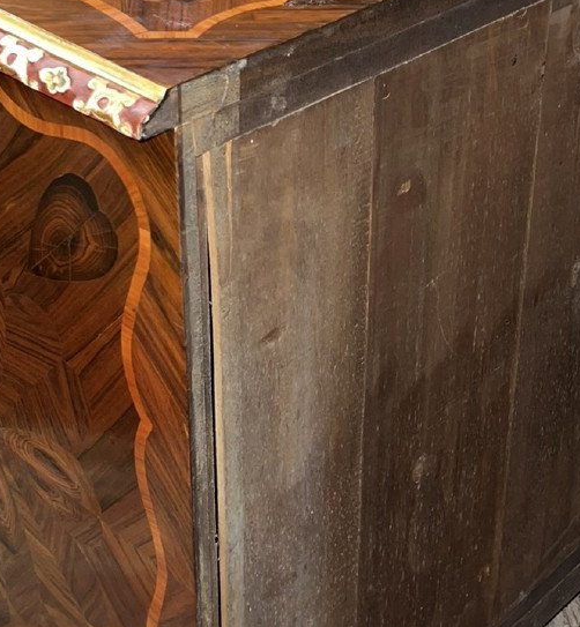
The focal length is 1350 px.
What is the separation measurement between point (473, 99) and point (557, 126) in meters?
0.13

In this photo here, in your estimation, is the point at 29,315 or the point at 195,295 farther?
the point at 29,315

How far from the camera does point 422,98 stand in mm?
887

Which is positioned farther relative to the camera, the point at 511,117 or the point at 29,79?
the point at 511,117

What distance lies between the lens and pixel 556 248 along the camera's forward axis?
1.11 metres

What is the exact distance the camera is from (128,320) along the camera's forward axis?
84 cm

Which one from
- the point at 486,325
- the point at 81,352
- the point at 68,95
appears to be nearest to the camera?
the point at 68,95

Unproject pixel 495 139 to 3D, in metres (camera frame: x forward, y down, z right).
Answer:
(0.97, -0.12, 0.15)

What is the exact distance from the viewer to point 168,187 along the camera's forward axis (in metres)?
0.75

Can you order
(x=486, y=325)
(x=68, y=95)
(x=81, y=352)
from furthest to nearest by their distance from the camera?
1. (x=486, y=325)
2. (x=81, y=352)
3. (x=68, y=95)

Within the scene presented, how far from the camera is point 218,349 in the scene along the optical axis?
819 millimetres

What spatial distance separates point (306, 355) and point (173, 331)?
0.40 feet

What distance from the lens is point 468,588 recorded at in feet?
4.03

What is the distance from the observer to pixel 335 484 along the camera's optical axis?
0.98m

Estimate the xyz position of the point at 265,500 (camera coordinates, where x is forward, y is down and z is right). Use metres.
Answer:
(0.92, 0.13, -0.02)

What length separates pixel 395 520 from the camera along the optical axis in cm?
107

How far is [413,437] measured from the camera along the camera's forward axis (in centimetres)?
105

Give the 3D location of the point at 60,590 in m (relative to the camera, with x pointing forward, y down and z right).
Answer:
(1.06, 0.22, -0.18)

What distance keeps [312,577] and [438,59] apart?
15.3 inches

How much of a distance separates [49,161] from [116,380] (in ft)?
0.48

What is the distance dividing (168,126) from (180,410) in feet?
0.63

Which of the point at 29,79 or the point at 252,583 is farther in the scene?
the point at 252,583

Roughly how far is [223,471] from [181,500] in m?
0.03
